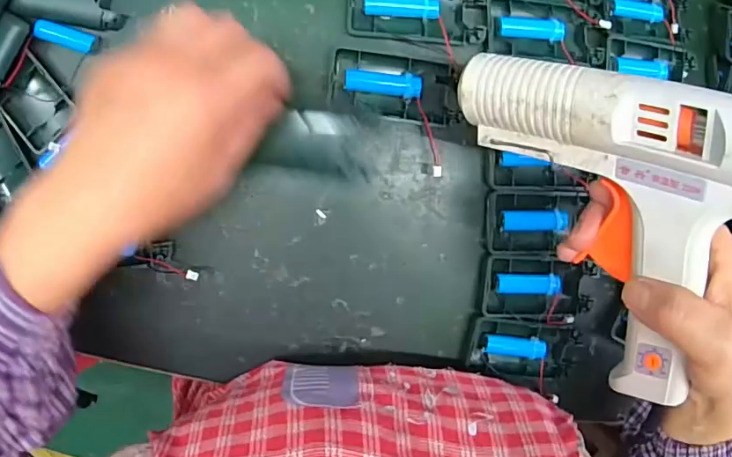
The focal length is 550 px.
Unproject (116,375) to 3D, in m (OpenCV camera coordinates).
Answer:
(-0.531, 0.323, 1.053)

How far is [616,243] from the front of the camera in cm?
26.0

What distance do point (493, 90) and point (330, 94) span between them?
129mm

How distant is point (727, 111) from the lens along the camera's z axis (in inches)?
7.42

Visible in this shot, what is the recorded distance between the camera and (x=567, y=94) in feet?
0.780

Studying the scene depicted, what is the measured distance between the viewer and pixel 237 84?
0.234 meters

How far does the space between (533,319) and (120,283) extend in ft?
1.008

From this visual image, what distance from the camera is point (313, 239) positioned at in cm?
37.5

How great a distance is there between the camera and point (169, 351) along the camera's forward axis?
37.4cm

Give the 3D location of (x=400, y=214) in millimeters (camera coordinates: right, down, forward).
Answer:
(24, -10, 380)

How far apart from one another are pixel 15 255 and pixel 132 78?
0.098 meters

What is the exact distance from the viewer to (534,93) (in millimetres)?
249

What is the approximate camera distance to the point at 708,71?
0.392 meters

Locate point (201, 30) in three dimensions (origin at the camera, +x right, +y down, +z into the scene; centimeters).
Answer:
(-7.5, -9.3, 23.3)

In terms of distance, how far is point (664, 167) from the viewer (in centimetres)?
22.1
